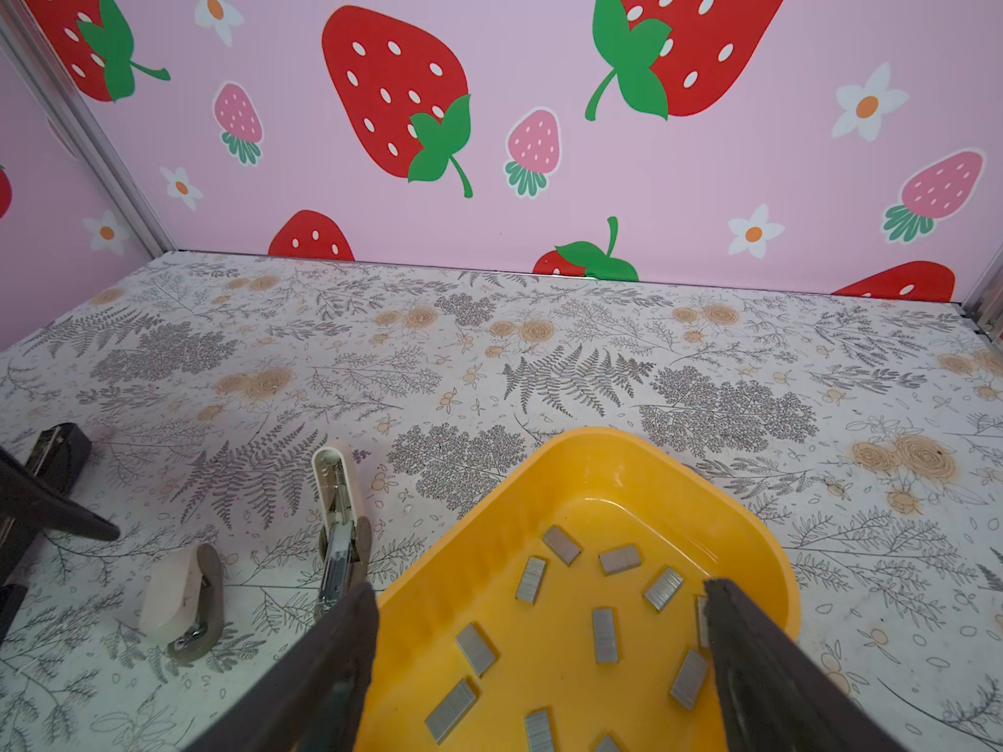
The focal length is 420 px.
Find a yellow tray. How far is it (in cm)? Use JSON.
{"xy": [597, 484], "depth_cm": 31.9}
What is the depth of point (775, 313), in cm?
49.1
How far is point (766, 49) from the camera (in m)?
0.414
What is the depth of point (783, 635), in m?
0.074
